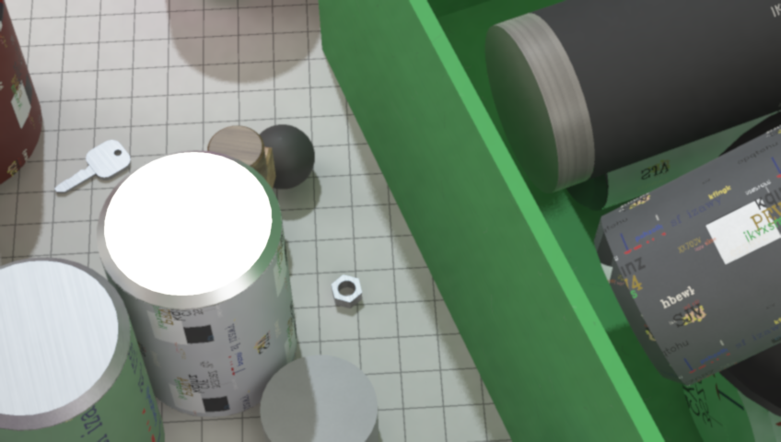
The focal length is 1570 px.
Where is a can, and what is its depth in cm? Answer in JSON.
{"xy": [202, 278], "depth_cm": 61.1}
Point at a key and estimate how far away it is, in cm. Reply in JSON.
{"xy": [99, 166], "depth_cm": 76.7}
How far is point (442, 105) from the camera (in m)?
0.611
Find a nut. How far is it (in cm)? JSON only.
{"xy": [343, 284], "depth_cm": 73.1}
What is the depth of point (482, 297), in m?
0.656
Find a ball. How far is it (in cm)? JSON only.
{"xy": [289, 155], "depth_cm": 73.9}
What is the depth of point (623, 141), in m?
0.600
